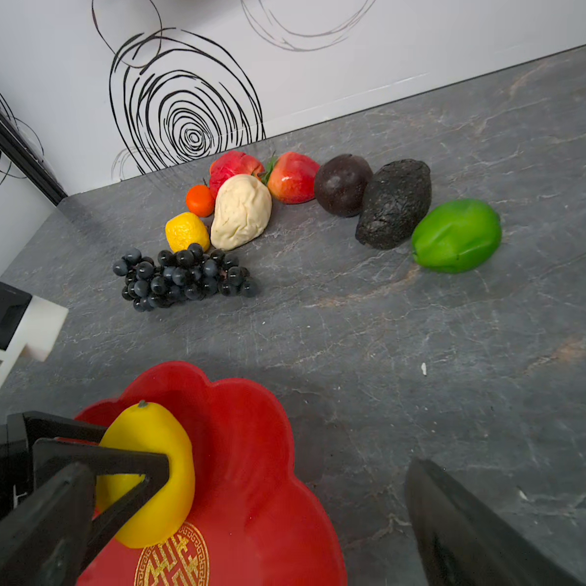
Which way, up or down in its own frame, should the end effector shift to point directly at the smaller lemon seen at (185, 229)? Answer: Down
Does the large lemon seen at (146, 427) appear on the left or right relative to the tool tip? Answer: Left
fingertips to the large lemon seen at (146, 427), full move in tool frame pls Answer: 0.072 m to the left, 0.091 m down and 0.100 m forward
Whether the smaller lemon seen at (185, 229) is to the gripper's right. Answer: No
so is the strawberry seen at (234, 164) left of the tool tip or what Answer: Yes
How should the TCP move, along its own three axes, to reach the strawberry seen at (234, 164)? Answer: 0.022 m to the left, 0.036 m up and 0.375 m forward
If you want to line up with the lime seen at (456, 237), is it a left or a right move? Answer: Right
